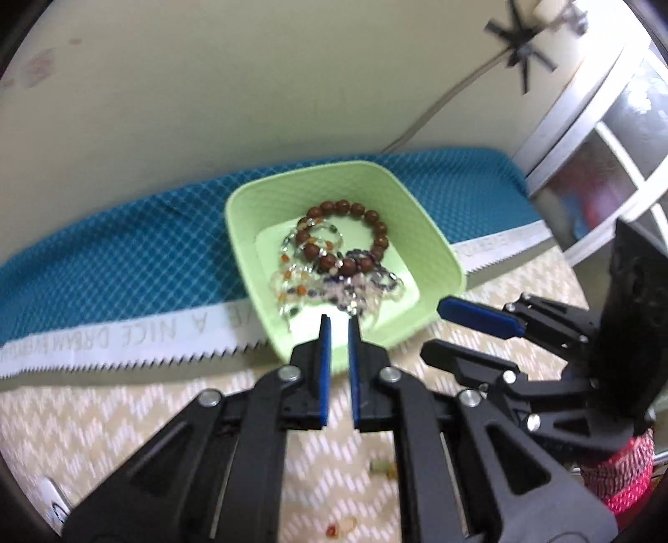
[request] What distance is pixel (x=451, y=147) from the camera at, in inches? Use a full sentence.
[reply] Pixel (x=451, y=147) appears at a camera distance of 13.8 inches.
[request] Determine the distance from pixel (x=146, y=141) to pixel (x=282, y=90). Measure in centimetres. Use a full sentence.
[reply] The estimated distance from pixel (x=282, y=90) to pixel (x=146, y=141) is 12.8 centimetres.
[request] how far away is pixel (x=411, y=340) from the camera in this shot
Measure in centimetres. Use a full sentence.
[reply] From the viewpoint of this photo, pixel (x=411, y=340) is 22.7 centimetres away.
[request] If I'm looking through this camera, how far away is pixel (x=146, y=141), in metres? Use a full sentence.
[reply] The estimated depth of pixel (x=146, y=141) from the camera is 0.157 metres.
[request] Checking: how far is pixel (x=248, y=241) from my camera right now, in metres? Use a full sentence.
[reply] The estimated depth of pixel (x=248, y=241) from the camera is 0.221 metres.
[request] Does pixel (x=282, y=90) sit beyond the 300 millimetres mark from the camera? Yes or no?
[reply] No.
